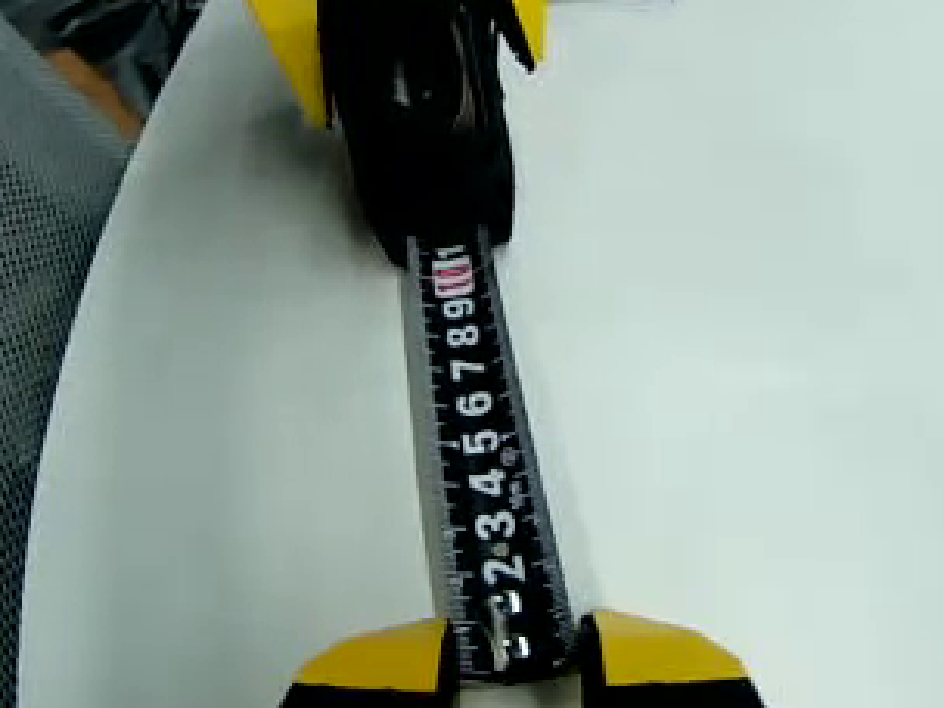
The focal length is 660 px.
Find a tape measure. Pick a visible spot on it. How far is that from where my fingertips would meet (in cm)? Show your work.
Where the fingertips would meet: pixel (543, 612), depth ≈ 12.5 cm
Tape measure: pixel (492, 535), depth ≈ 12.3 cm
Forward = object depth − fingertip depth = 12.3 − 12.5 = -0.2 cm
Right of the fingertips ≈ -1.0 cm
Down from the fingertips ≈ -1.8 cm
Distance = √(forward² + right² + down²) = √((-0.2)² + (-1.0)² + (-1.8)²) = 2.1 cm
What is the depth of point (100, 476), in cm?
15.5
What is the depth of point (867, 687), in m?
0.108
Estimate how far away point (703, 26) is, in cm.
27.3
